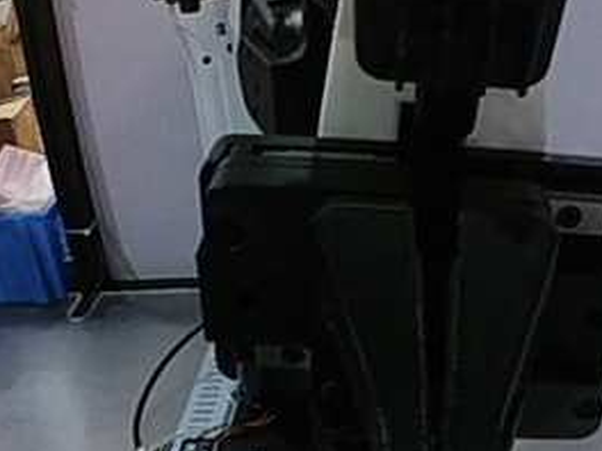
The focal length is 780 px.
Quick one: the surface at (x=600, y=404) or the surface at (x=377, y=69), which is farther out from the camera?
The surface at (x=600, y=404).
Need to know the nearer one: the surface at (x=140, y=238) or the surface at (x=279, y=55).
The surface at (x=279, y=55).
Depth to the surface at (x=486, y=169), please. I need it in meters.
0.163m.
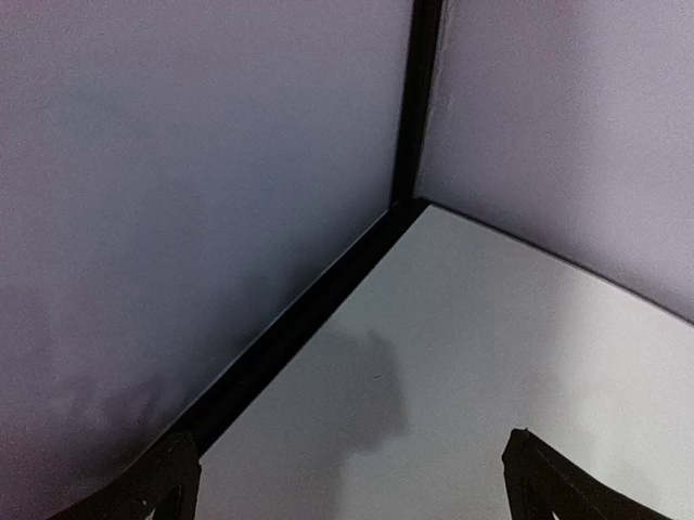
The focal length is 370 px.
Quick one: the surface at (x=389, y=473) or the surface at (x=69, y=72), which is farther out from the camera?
The surface at (x=389, y=473).
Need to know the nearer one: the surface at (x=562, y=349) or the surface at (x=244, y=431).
The surface at (x=244, y=431).
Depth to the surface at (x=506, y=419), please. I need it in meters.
0.307m.
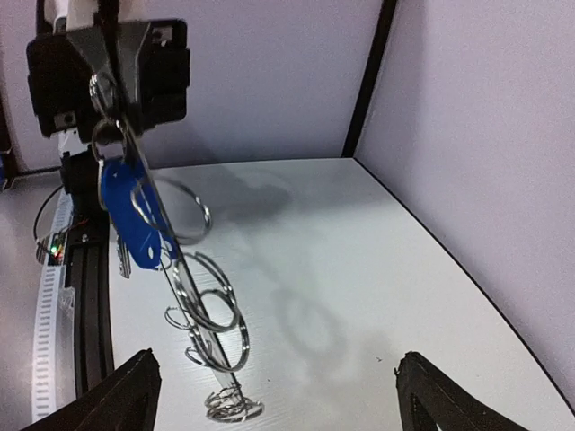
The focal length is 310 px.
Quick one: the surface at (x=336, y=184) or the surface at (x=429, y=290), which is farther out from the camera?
The surface at (x=336, y=184).
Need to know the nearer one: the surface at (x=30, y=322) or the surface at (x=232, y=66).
The surface at (x=30, y=322).
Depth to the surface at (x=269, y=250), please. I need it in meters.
0.571m.
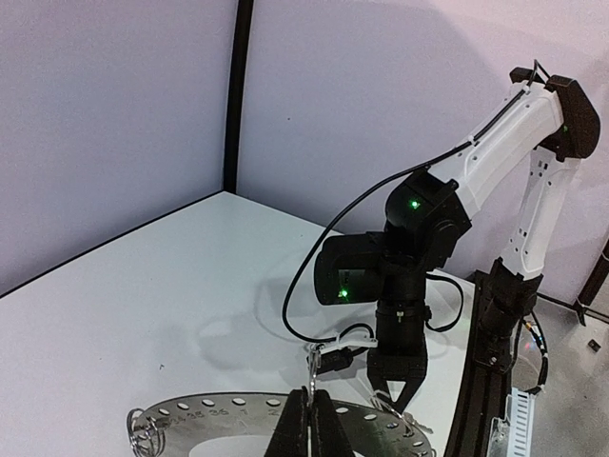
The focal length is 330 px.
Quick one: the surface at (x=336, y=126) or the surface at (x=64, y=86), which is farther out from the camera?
The surface at (x=336, y=126).
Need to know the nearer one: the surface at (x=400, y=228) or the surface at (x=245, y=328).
The surface at (x=400, y=228).
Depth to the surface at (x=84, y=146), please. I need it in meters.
0.520m.
